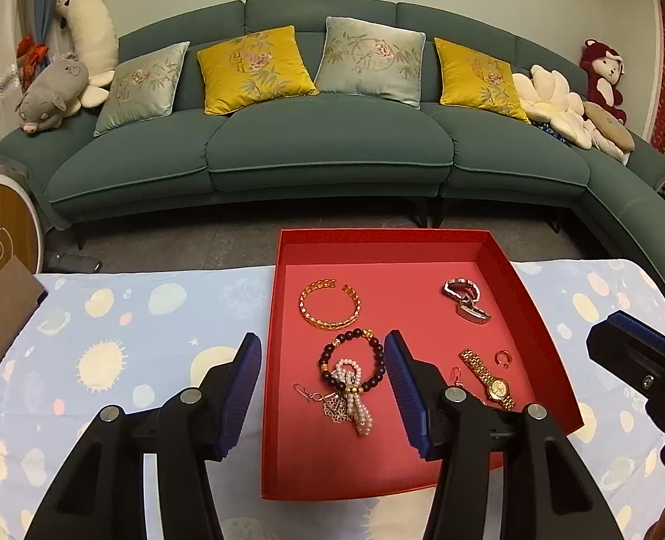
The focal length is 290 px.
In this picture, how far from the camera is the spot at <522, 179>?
Around 76.7 centimetres.
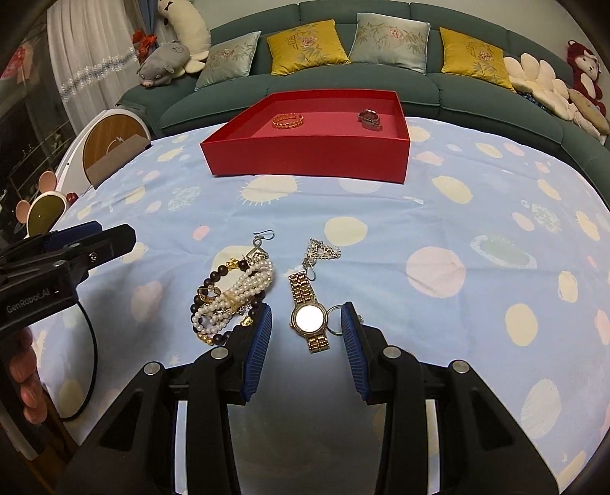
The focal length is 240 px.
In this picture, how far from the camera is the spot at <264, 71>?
Around 111.0 centimetres.
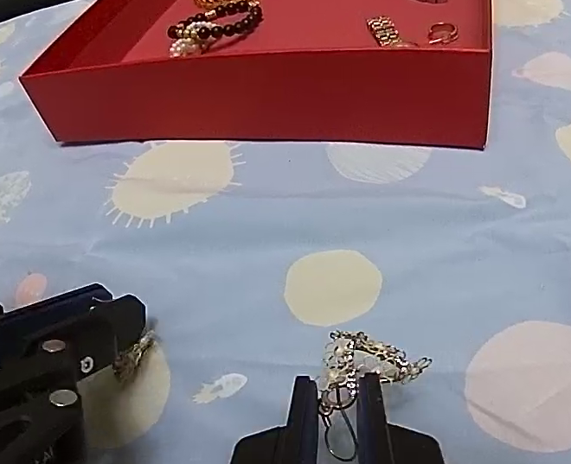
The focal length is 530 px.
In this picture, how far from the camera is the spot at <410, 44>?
Around 27.0 centimetres.
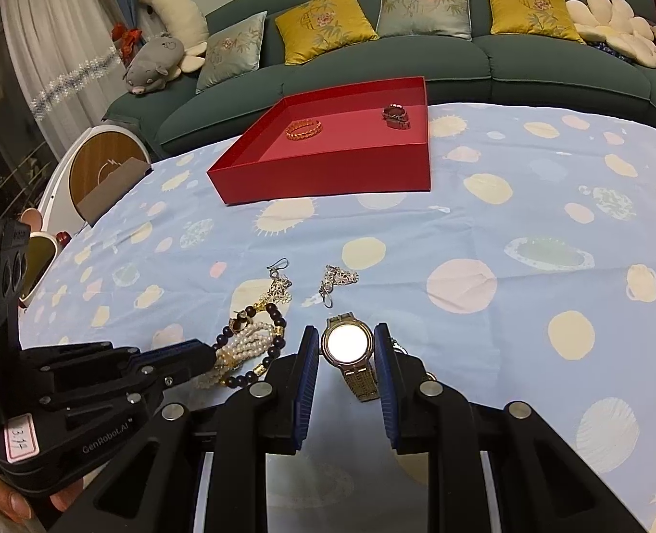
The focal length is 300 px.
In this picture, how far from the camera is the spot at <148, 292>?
Around 27.9 centimetres.
